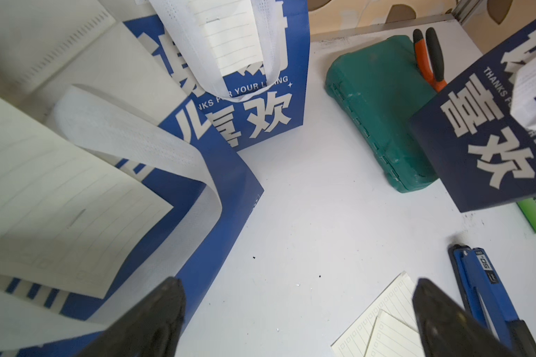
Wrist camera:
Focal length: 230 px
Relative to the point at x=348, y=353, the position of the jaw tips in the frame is higher.
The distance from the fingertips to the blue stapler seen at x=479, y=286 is 34.8 centimetres.
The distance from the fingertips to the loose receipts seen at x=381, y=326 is 28.1 centimetres.
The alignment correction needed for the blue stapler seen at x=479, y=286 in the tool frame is 24.5 centimetres right and 20.0 centimetres down.
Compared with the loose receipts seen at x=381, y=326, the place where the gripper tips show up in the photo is higher.
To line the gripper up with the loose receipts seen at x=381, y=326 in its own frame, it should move 10.8 centimetres right and 23.2 centimetres down.
